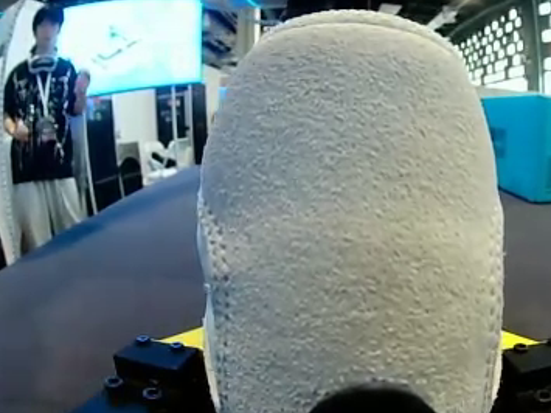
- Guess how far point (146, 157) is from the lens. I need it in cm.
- 362.1 cm
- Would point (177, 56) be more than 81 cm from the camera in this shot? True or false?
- True
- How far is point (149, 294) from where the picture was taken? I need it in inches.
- 8.7 in
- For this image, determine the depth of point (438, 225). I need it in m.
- 0.053 m
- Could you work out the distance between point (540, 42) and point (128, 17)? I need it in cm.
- 651.1 cm
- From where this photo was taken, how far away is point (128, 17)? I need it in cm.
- 171.8 cm
